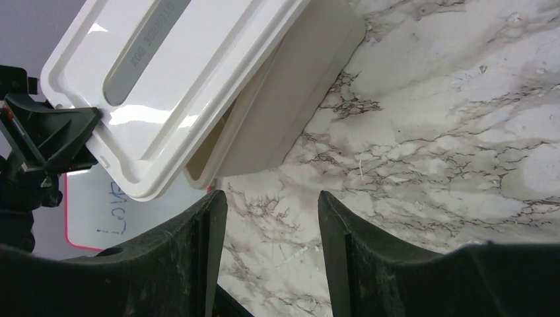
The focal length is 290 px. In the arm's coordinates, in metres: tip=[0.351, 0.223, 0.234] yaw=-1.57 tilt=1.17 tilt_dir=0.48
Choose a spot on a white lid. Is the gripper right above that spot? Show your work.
White lid: at (172, 90)
Spot straight below the gripper: (430, 189)
Error right in the picture ≈ -0.158 m
Error up in the picture ≈ 0.097 m
Picture right, in the arm's axes = (cos(yaw), sin(yaw)) = (cos(-1.57), sin(-1.57)) = (0.001, -1.000)
Picture up, in the arm's axes = (-sin(yaw), cos(yaw)) = (1.000, 0.001)
Move = error right * picture right + error up * picture up = -0.158 * (0.001, -1.000) + 0.097 * (1.000, 0.001) = (0.097, 0.158) m
New position = tip + move = (0.351, 0.223) + (0.097, 0.158) = (0.448, 0.381) m
Length of the move = sqrt(0.097^2 + 0.158^2) = 0.185 m
Lined up (within 0.02 m)? 0.185 >= 0.02, so no
